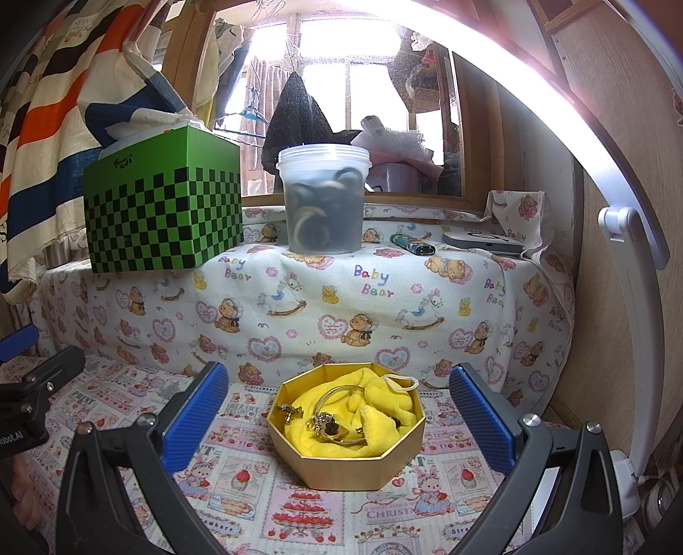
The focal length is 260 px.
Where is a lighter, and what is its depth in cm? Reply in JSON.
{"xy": [413, 245], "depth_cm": 25.1}
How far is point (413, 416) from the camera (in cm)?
18.4
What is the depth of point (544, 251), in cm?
22.8
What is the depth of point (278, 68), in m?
0.93
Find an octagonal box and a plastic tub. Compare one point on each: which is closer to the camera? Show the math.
Octagonal box: pixel (321, 473), depth ≈ 14.1 cm
Plastic tub: pixel (323, 178), depth ≈ 22.0 cm
Comparison: 14.1 < 22.0
Answer: octagonal box
